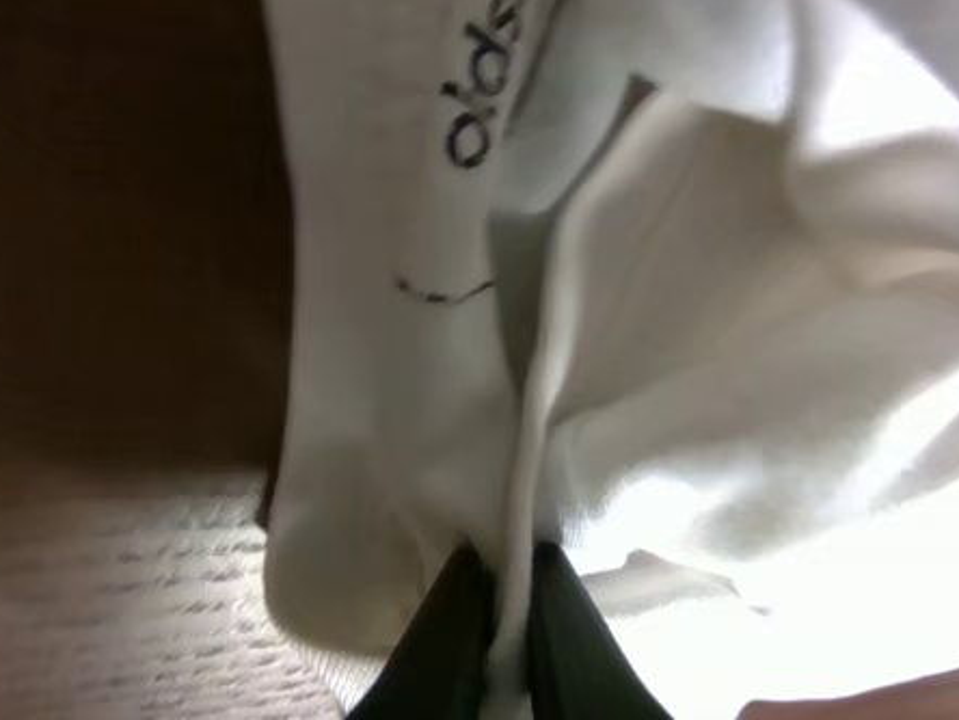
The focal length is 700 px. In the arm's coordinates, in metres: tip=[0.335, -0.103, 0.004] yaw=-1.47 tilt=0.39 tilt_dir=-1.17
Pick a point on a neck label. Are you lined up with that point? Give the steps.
Neck label: at (497, 72)
Spot straight below the gripper: (449, 520)
Error right in the image: about 0.004 m
Error up in the image: about 0.065 m
Image right, in the arm's axes = (cos(yaw), sin(yaw)) = (cos(-1.47), sin(-1.47)) = (0.101, -0.995)
Image up, in the arm's axes = (-sin(yaw), cos(yaw)) = (0.995, 0.101)
Move = error right * image right + error up * image up = 0.004 * (0.101, -0.995) + 0.065 * (0.995, 0.101) = (0.065, 0.003) m
Goal = tip + move = (0.335, -0.103) + (0.065, 0.003) = (0.400, -0.100) m
Length of the move = sqrt(0.065^2 + 0.003^2) = 0.065 m
Lined up (within 0.02 m)? 0.065 >= 0.02, so no
